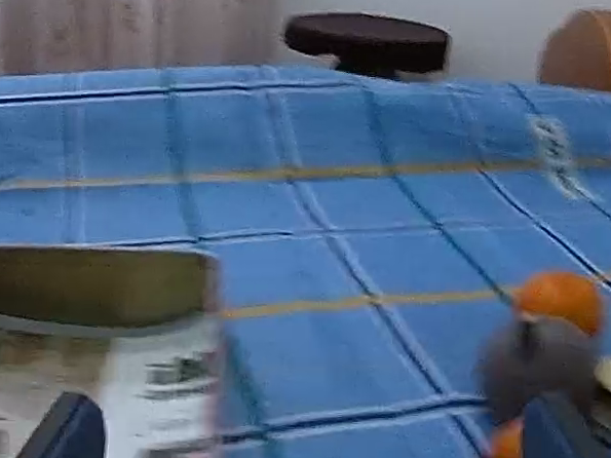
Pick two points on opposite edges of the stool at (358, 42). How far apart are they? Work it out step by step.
Real size: about 57.0 cm
Endpoints: (285, 32), (445, 55)
Size in pixels = sqrt((445 - 285)^2 + (55 - 32)^2) = 162 px
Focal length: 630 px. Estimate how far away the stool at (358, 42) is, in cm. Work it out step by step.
Distance = focal length * real size / size in pixels = 630 * 57.0 / 162 = 221.7 cm
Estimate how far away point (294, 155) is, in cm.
46.1
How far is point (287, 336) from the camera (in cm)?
29.5
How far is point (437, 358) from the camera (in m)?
0.285
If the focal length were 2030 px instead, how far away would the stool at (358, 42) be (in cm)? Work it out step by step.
Distance = focal length * real size / size in pixels = 2030 * 57.0 / 162 = 714.3 cm
